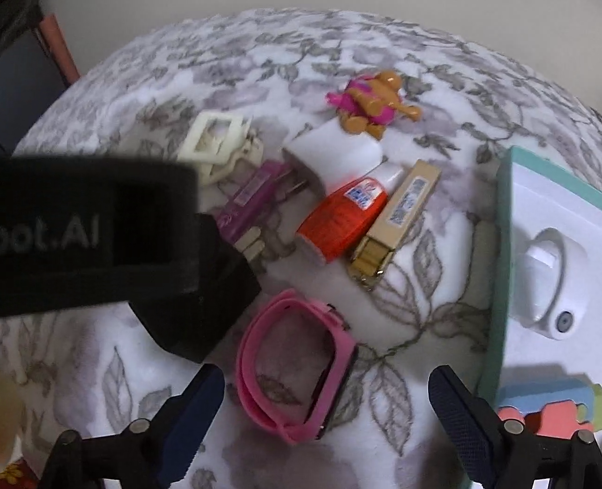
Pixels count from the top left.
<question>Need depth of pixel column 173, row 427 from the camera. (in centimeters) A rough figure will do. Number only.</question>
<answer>6</answer>
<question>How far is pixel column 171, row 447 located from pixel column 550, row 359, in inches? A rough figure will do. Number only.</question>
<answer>7</answer>
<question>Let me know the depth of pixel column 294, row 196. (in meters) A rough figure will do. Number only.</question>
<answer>0.17</answer>
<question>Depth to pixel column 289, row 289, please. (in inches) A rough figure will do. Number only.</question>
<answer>5</answer>
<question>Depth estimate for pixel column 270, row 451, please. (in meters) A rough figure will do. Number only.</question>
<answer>0.11</answer>
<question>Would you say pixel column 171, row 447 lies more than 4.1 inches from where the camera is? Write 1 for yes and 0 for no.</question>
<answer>0</answer>
